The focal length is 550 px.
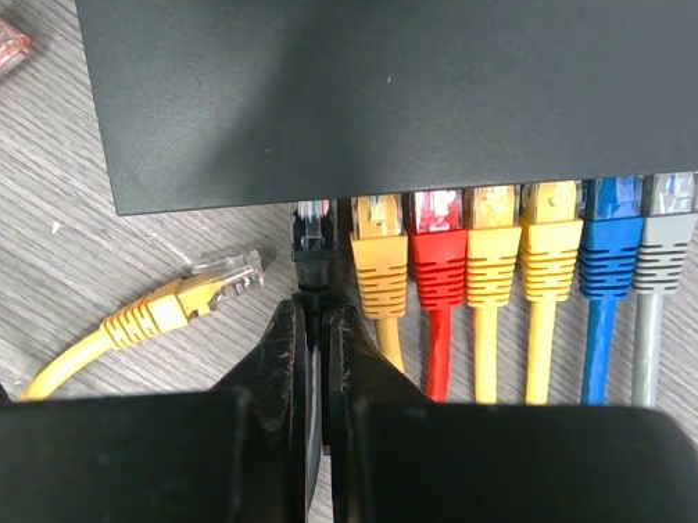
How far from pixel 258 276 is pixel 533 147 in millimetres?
75

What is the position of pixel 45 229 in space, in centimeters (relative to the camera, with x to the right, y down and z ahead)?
(-8.1, -0.8, 14.1)

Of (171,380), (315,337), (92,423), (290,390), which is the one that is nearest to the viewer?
(92,423)

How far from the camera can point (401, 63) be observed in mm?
109

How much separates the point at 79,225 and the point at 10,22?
0.05 meters

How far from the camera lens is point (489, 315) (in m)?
0.14

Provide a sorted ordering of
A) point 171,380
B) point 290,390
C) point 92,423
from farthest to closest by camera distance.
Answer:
point 171,380, point 290,390, point 92,423

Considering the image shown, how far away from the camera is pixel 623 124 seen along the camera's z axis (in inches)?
4.59

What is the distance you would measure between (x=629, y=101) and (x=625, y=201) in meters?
0.03

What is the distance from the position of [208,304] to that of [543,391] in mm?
97

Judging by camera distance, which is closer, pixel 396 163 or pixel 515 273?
pixel 396 163

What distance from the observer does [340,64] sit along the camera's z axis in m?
0.11

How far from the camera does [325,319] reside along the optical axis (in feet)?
0.44

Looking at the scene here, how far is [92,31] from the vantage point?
4.08 inches

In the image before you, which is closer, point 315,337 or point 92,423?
point 92,423

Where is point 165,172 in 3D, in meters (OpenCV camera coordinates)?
(-0.039, -0.019, 0.113)

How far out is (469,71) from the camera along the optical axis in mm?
111

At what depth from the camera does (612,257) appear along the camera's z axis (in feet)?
0.45

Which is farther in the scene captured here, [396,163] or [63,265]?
[63,265]

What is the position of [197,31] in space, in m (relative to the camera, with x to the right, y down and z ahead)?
(-0.030, -0.045, 0.105)

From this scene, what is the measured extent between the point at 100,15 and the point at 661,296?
14.9 cm

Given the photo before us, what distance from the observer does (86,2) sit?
0.335 ft

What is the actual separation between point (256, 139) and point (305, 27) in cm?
2.4
